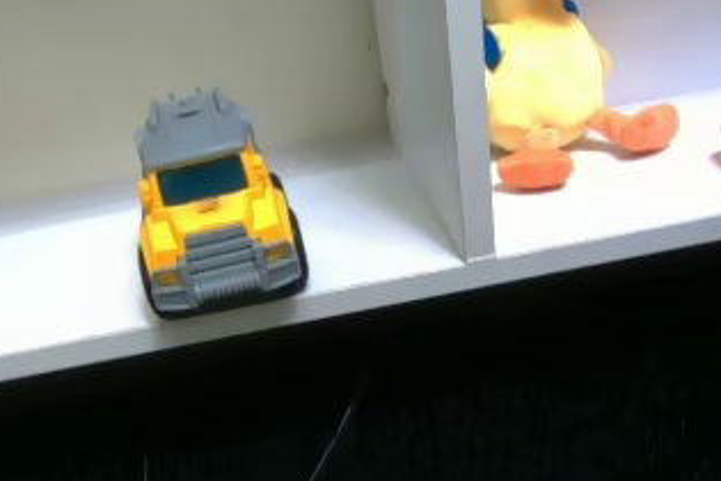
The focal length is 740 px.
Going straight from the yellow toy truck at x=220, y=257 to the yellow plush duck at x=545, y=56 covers 19 cm.
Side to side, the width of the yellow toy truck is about 5 cm.
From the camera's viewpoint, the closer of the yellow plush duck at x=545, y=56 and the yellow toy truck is the yellow toy truck.
